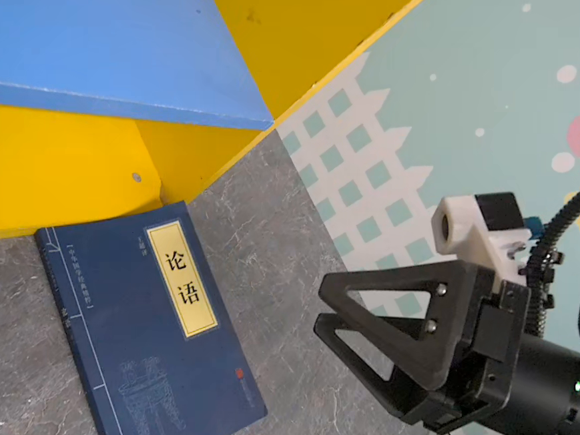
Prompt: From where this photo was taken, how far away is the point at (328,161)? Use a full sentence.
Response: The camera is separated from the point at (328,161) by 74.5 centimeters.

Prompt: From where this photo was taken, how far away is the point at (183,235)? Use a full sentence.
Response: The camera is separated from the point at (183,235) by 38.2 centimeters.

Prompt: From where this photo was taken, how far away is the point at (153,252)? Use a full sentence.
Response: The camera is separated from the point at (153,252) by 36.3 centimeters.

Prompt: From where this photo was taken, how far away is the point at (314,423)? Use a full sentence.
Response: The camera is separated from the point at (314,423) by 45.9 centimeters.

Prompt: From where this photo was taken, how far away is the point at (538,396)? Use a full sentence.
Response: The camera is separated from the point at (538,396) by 25.5 centimeters.

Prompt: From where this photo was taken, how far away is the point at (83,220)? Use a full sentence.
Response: The camera is separated from the point at (83,220) by 33.7 centimeters.

